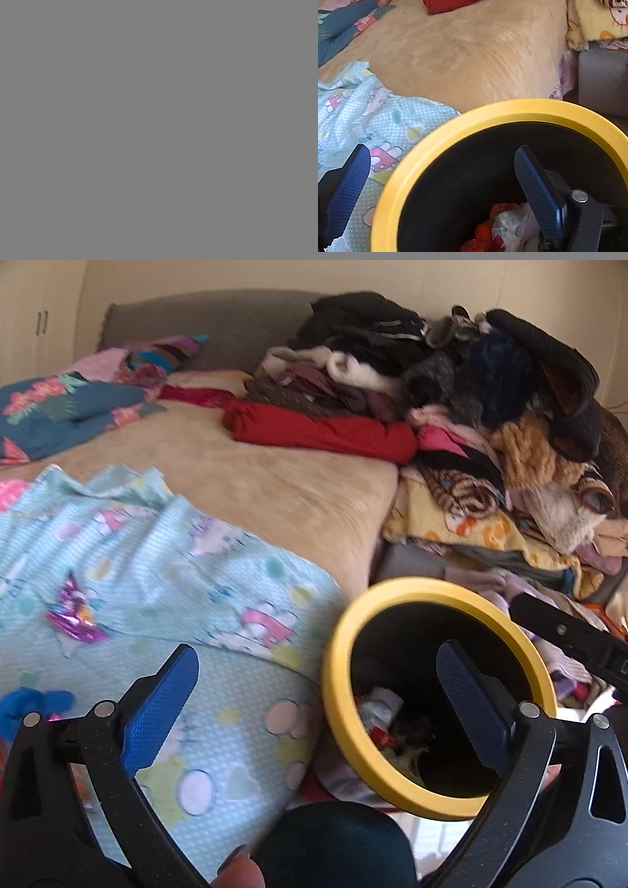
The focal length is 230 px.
For this image, is point x=434, y=11 less than 0.3 m away from the camera? Return JSON. -> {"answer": false}
how far behind point x=393, y=126, depth-wise, is point x=608, y=33 (m)? Return JSON. -> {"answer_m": 0.185}
checking depth order, point x=401, y=122 or point x=576, y=90 nearer the camera? Return JSON. -> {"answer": "point x=401, y=122"}
Determine the distance from point x=608, y=33 to point x=393, y=126. Report lengths in m. Return JSON. -> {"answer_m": 0.598}
Would you say point x=531, y=48 sits under 0.7 m away from the camera? Return JSON. -> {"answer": true}
In this picture, how far from the camera is point x=496, y=55 (m)? Return JSON. -> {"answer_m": 0.432}
Taking depth into account, what's the distance between point x=401, y=122 and point x=496, y=55 (m)? Return JSON. -> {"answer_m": 0.224}
What is the Euclidean distance between point x=434, y=11 and point x=576, y=90 (m)? Return JSON. -> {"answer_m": 0.562}
